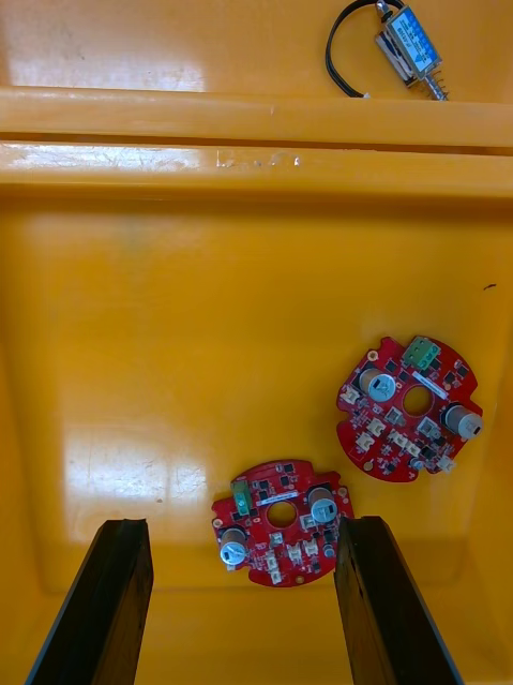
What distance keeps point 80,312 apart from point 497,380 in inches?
10.02

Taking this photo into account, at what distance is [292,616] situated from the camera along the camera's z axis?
295 mm

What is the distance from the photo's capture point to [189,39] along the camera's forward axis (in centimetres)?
19.5

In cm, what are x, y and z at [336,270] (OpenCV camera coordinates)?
(4.5, -4.0, 23.6)

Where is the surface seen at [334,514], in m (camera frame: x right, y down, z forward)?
(0.048, 0.105, 0.261)

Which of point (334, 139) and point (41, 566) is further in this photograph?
point (41, 566)

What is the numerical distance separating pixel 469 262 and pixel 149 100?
0.617 feet

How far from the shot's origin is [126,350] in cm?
24.3

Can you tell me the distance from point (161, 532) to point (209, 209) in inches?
8.39

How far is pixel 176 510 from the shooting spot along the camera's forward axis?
281 mm

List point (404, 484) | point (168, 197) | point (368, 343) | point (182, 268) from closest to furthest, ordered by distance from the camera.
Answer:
point (168, 197) → point (182, 268) → point (368, 343) → point (404, 484)

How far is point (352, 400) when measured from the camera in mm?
245

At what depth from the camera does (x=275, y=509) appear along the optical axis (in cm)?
28.0

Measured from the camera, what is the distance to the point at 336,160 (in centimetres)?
15.8

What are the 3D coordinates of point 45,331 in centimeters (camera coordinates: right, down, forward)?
(-12.0, -0.6, 23.6)

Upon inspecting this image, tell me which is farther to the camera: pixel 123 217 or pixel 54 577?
pixel 54 577

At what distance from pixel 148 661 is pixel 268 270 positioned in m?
0.26

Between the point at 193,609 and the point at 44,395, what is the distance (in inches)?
7.18

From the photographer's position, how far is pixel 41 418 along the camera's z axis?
0.25 metres

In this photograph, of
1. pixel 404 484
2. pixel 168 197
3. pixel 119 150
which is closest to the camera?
pixel 119 150

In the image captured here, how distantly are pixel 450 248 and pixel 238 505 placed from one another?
0.648ft

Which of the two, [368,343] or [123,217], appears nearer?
[123,217]

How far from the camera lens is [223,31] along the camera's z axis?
0.639 ft
